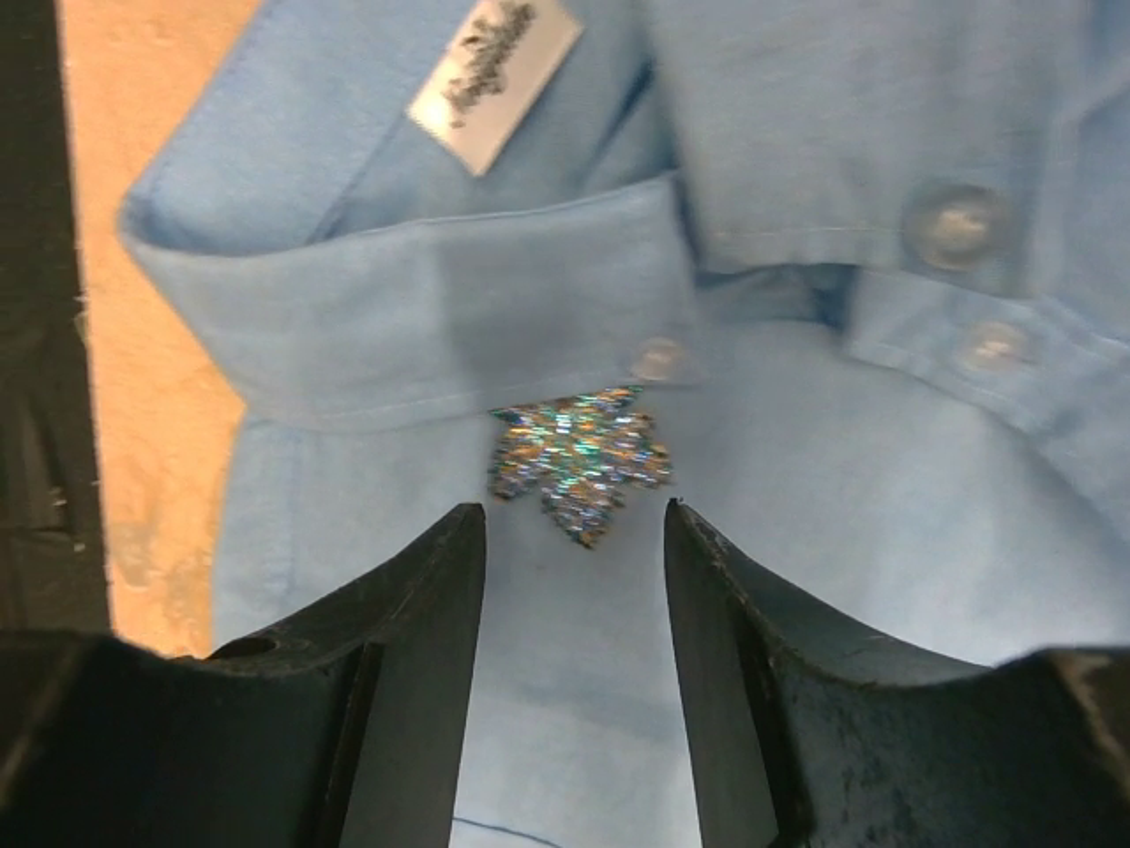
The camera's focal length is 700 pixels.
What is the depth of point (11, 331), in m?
0.156
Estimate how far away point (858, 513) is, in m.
0.152
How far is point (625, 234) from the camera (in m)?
0.100
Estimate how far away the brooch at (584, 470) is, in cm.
15.1
